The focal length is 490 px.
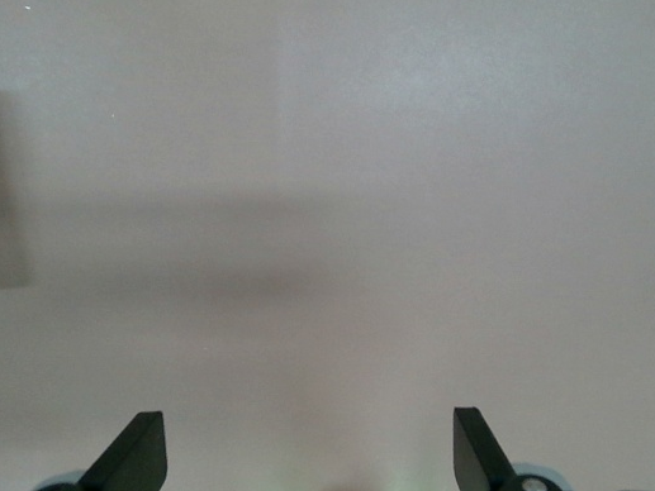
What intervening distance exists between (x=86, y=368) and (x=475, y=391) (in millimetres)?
542

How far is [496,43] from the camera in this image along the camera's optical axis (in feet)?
1.83

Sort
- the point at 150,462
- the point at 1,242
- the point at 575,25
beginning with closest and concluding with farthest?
the point at 150,462, the point at 575,25, the point at 1,242

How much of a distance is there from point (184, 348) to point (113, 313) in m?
0.11

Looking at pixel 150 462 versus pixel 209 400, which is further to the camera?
pixel 209 400

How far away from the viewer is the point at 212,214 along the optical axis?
62.9 centimetres

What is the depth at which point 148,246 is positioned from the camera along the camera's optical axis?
64.5 centimetres

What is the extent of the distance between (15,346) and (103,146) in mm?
315

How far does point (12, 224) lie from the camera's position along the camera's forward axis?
0.65 metres

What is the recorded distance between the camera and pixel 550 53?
0.56 meters

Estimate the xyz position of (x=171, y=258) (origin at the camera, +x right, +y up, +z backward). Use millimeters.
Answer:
(-203, -17, -647)

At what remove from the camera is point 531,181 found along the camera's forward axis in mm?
596

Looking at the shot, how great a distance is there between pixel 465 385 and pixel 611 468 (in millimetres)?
253

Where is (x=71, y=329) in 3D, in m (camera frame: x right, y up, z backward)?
(-0.351, -0.115, -0.680)

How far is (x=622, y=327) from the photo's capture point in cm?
63.5

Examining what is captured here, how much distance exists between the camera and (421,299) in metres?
0.64

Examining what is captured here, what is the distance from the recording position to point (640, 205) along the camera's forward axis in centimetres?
59.5

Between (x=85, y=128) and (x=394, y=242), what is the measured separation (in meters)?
0.41

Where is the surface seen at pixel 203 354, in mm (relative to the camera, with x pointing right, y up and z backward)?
(-170, -150, -679)

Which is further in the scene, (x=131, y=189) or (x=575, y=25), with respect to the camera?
(x=131, y=189)

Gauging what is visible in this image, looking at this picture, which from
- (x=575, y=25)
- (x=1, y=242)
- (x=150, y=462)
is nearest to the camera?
(x=150, y=462)

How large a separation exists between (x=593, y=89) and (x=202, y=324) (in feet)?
1.89

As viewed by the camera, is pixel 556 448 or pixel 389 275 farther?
pixel 556 448
